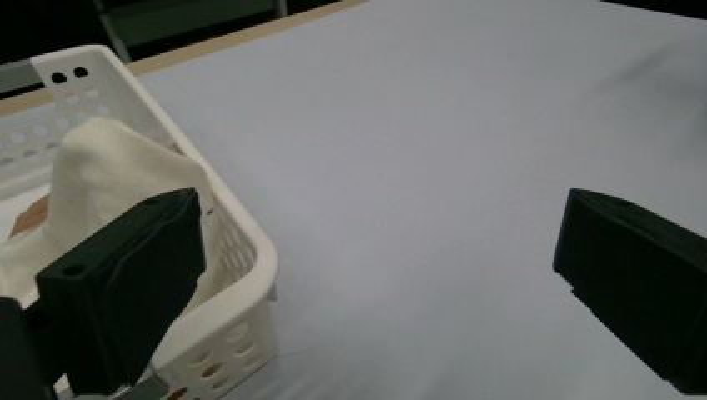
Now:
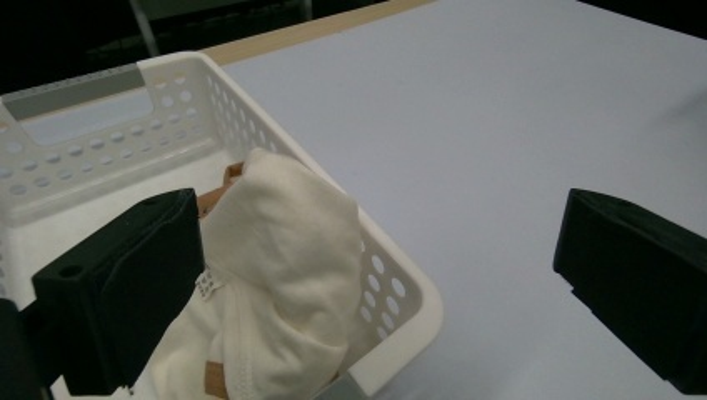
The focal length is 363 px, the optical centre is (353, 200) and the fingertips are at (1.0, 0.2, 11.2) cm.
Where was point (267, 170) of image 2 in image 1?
[86, 132]
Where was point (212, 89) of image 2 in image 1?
[116, 84]
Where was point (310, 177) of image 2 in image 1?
[132, 136]
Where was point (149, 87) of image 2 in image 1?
[47, 82]
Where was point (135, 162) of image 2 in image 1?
[45, 164]
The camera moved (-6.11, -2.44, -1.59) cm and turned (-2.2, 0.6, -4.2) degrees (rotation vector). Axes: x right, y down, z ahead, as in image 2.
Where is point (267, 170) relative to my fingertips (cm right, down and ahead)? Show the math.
In image 1: (86, 132)
Lens distortion: small
Without the rotation = (86, 132) rotated by (2.2, -0.6, 4.2) degrees = (84, 97)
Disparity in x = 84 - 267 = -183 px
Pixels from centre = 84 - 353 = -269 px
Depth = (focal length * move right - pixels from centre * move ahead) / disparity = (363 * (-6.11) - (-269) * (-1.59)) / (-183) = (-2217.93 - 427.71) / (-183) = -2645.64 / (-183) = 14.5 cm
Right of the camera = (x - centre x) * depth / focal length = (267 - 353) * 14.5 / 363 = -3.4 cm
Down from the camera = (y - centre y) * depth / focal length = (170 - 200) * 14.5 / 363 = -1.2 cm
Offset = (right, down, depth) - fingertips = (-3.4, -1.2, 14.5) - (1.0, 0.2, 11.2) = (-4.4, -1.4, 3.3) cm
Between the fingers? no
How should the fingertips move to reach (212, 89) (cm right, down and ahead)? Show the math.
In image 1: (116, 84)
Lens distortion: small
Without the rotation = (116, 84) rotated by (2.2, -0.6, 4.2) degrees = (117, 50)
Disparity in x = 117 - 212 = -95 px
Pixels from centre = 117 - 353 = -236 px
Depth = (focal length * move right - pixels from centre * move ahead) / disparity = (363 * (-6.11) - (-236) * (-1.59)) / (-95) = (-2217.93 - 375.24) / (-95) = -2593.17 / (-95) = 27.3 cm
Right of the camera = (x - centre x) * depth / focal length = (212 - 353) * 27.3 / 363 = -10.6 cm
Down from the camera = (y - centre y) * depth / focal length = (89 - 200) * 27.3 / 363 = -8.3 cm
Offset = (right, down, depth) - fingertips = (-10.6, -8.3, 27.3) - (1.0, 0.2, 11.2) = (-11.6, -8.5, 16.1) cm
Between the fingers? no
